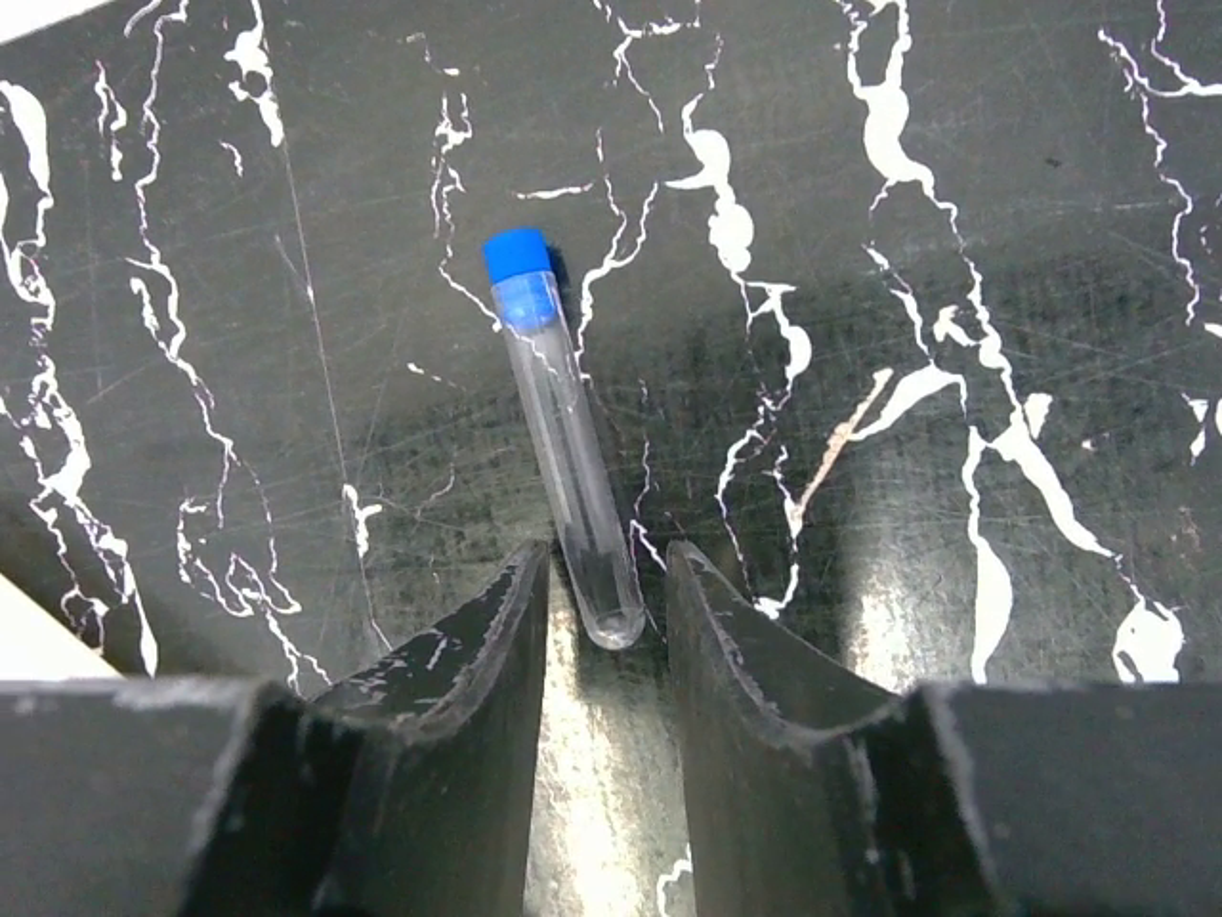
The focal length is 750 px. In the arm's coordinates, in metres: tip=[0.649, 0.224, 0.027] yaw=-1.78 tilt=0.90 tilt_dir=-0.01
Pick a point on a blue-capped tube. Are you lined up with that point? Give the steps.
Blue-capped tube: pixel (600, 572)
Where the gripper would land if lowered straight down: (615, 561)
Offset right in the picture ≈ -0.003 m
Offset up in the picture ≈ -0.003 m
Picture right, in the arm's axes = (cos(yaw), sin(yaw)) = (cos(-1.78), sin(-1.78)) = (-0.208, -0.978)
Picture up, in the arm's axes = (-sin(yaw), cos(yaw)) = (0.978, -0.208)
Move = offset right × picture right + offset up × picture up = -0.003 × (-0.208, -0.978) + (-0.003) × (0.978, -0.208) = (-0.002, 0.004) m
Target = tip + move = (0.649, 0.224) + (-0.002, 0.004) = (0.647, 0.228) m
Length of the move = √((-0.002)² + 0.004²) = 0.004 m
Lined up (within 0.02 m)? 0.004 < 0.02, so yes
